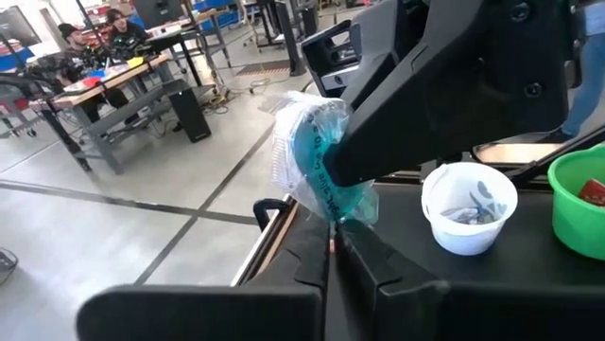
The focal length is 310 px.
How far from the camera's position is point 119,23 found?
3.58 metres

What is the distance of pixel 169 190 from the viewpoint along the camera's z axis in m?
2.74

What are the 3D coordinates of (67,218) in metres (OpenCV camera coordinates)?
(-2.162, 0.412, 2.762)

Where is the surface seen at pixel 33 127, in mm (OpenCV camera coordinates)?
(-4630, -779, 5170)

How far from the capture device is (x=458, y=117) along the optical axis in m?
0.09

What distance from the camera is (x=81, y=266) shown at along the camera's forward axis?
7.123 feet

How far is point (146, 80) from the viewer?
3694mm

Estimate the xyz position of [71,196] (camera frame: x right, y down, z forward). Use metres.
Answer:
(-2.375, 0.239, 3.084)

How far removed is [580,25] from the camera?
9.0 cm

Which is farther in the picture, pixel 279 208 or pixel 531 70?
pixel 279 208

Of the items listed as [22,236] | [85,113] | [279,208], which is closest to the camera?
[279,208]

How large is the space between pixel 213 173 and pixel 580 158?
265.1cm

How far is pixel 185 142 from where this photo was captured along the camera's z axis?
3.52 m

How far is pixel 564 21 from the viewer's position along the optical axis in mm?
86

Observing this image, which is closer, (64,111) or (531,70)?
(531,70)

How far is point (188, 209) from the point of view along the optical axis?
7.990ft

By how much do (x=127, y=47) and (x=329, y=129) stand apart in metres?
4.26

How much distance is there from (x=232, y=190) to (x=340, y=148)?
2.50 m

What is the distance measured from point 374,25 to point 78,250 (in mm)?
2904

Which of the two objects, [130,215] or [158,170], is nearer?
[130,215]

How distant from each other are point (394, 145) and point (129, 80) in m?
3.91

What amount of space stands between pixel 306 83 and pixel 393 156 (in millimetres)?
4179

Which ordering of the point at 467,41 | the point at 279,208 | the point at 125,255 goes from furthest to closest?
1. the point at 125,255
2. the point at 279,208
3. the point at 467,41
